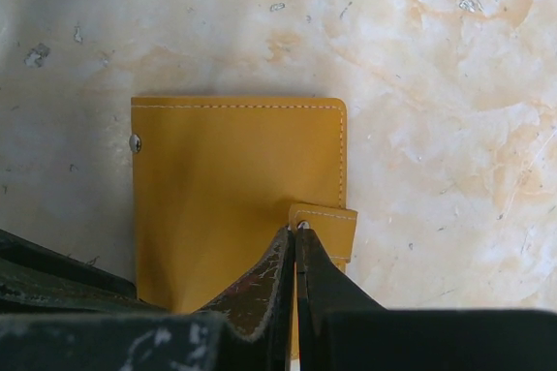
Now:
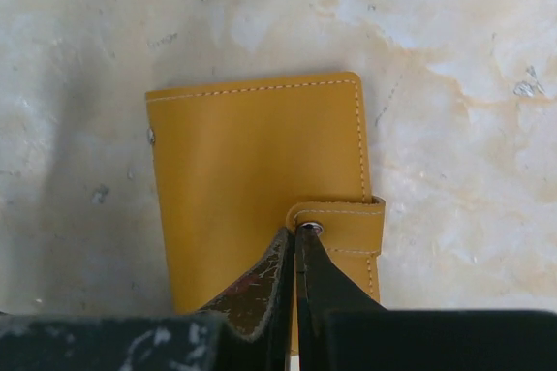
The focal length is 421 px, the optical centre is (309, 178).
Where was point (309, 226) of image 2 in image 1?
moved
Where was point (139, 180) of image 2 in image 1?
[87, 45]
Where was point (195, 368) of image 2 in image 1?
on the gripper
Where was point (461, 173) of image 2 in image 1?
[413, 76]
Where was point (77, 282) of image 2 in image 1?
[1, 160]
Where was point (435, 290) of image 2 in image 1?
[385, 187]
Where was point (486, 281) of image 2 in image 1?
[428, 180]
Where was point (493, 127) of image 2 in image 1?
[441, 35]
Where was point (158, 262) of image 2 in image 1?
[104, 141]
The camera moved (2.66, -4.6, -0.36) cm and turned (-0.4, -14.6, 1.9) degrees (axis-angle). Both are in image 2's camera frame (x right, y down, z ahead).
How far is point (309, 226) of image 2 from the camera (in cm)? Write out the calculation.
Match in image 1: it moved, so can't triangulate
Estimated depth ≈ 15.5 cm
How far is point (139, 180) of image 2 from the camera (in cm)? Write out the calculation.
Match in image 1: (87, 45)
Lens distortion: small
Without the rotation = (87, 45) rotated by (0.4, 14.6, -1.9) degrees = (206, 59)
Shift in y = 59 - 180 = -121 px
Pixels from centre = 59 - 178 = -119 px
Depth = (focal length * move down - pixels from centre * move ahead) / shift = (421 * (-4.6) - (-119) * (-0.36)) / (-121) = (-1936.6 - 42.84) / (-121) = -1979.44 / (-121) = 16.4 cm
